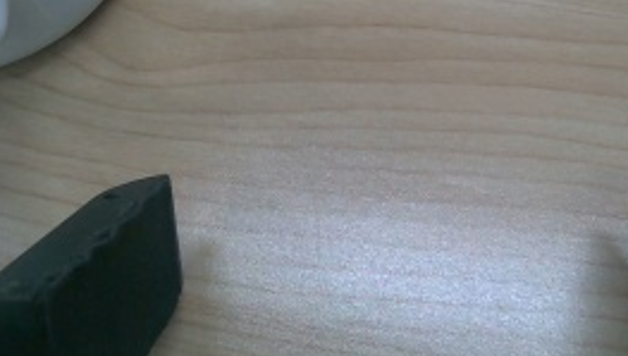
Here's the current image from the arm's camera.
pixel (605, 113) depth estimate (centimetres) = 11.3
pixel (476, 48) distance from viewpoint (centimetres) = 12.4
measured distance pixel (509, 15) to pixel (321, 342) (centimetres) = 9.2
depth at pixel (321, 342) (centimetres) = 9.7
